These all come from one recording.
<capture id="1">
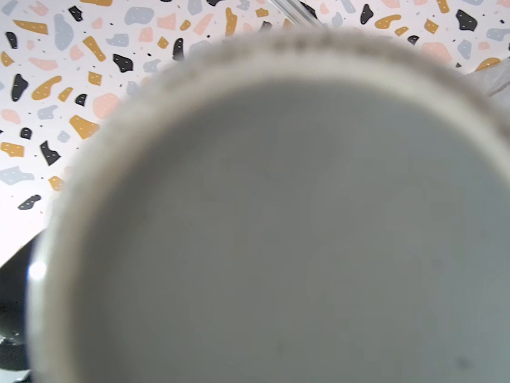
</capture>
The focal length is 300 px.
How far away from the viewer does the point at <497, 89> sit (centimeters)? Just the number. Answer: 43.3
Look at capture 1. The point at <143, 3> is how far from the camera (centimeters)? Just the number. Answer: 71.8
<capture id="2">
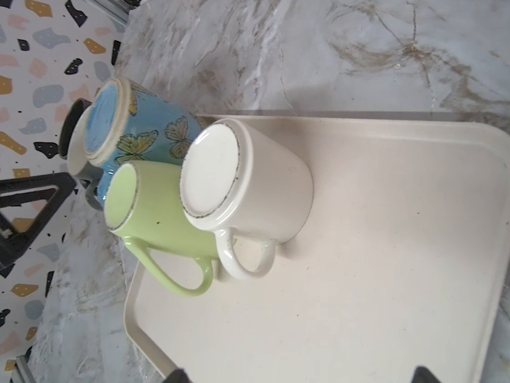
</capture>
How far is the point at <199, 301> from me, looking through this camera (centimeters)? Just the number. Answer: 33.2
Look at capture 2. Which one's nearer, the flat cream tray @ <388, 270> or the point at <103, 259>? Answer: flat cream tray @ <388, 270>
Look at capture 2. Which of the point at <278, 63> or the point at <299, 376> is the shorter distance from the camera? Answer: point at <299, 376>
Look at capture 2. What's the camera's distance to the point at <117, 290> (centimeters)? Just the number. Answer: 46.7
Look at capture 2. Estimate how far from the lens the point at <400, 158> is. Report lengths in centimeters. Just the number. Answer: 21.3
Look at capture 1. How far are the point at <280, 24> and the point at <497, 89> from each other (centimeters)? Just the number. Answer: 49.6
